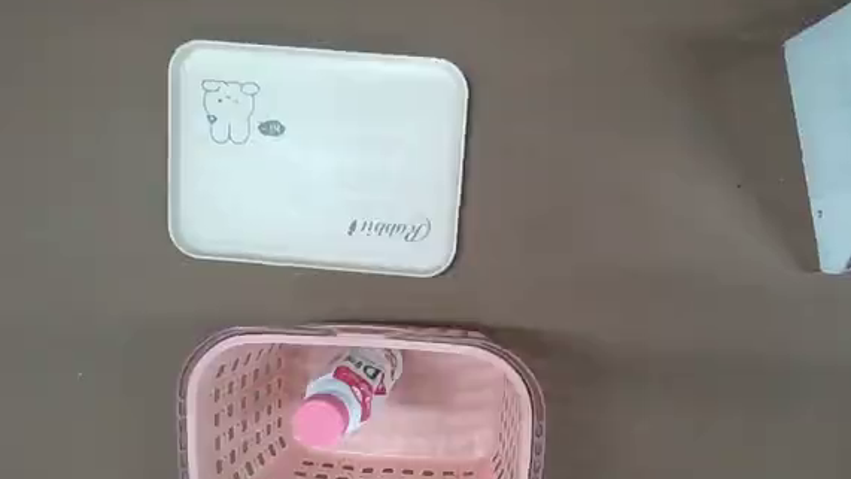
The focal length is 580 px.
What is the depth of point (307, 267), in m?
0.622
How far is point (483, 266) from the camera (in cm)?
61.7
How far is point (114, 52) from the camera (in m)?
0.593
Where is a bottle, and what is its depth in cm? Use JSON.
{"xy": [362, 376], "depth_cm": 50.0}
